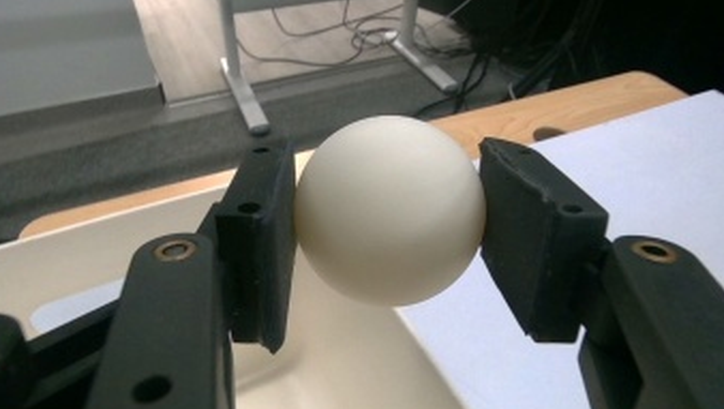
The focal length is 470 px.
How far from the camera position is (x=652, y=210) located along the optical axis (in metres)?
0.438

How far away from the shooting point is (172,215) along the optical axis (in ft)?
0.668

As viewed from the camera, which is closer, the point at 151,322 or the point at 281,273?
the point at 151,322

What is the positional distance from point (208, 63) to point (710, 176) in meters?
1.925

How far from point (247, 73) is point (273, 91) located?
0.172m

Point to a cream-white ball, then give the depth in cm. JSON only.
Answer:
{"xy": [390, 210], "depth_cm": 10.1}

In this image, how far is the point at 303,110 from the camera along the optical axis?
1.781m

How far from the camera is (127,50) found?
5.268 feet

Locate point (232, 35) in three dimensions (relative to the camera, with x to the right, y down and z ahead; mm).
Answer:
(-480, -627, 1729)

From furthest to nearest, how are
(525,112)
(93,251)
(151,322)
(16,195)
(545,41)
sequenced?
1. (545,41)
2. (16,195)
3. (525,112)
4. (93,251)
5. (151,322)

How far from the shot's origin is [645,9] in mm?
1445

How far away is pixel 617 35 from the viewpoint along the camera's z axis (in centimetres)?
153.7

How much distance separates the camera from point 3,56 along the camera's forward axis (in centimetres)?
145.1

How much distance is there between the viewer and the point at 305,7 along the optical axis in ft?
8.179

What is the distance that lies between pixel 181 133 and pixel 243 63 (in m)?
0.558

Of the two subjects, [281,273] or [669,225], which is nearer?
[281,273]

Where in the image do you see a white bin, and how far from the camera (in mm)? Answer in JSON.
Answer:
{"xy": [365, 399], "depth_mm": 229}

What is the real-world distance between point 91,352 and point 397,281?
6.0 cm

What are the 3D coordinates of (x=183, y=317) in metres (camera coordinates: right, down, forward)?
(-0.024, 0.015, 0.062)
